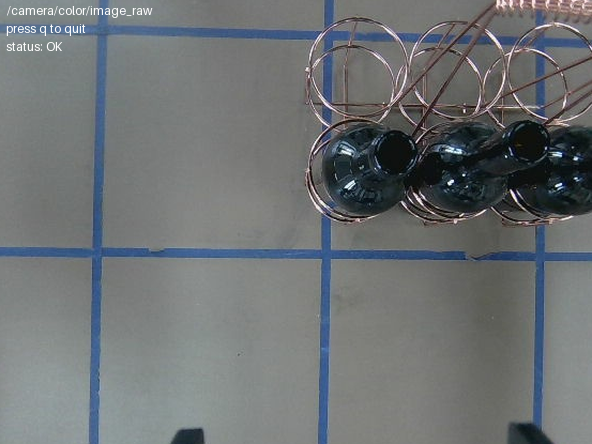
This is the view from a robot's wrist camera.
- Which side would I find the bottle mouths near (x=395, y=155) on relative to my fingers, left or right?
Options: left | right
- right
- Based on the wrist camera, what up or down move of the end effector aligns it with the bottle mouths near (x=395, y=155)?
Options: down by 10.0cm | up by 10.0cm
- up by 10.0cm
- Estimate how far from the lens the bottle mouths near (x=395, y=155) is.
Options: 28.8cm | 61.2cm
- 28.8cm
